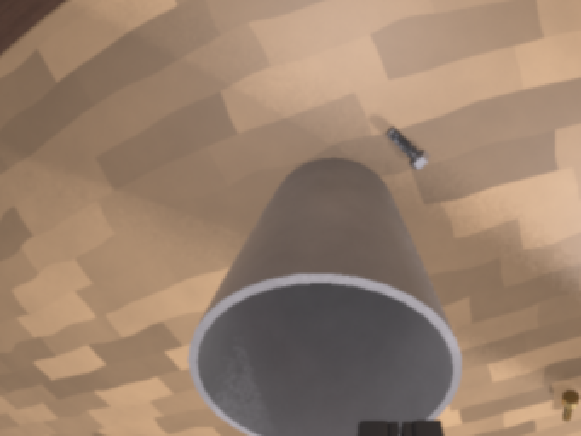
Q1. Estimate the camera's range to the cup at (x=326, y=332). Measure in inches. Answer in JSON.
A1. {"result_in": 8.3}

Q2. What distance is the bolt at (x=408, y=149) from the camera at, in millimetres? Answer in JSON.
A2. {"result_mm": 207}

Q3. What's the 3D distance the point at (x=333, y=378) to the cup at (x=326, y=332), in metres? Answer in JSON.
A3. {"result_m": 0.026}

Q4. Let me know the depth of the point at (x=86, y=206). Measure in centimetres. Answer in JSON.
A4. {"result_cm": 25.1}

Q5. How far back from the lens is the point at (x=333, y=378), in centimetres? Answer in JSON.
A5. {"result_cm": 19.0}

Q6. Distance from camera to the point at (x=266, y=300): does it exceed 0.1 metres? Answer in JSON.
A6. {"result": true}

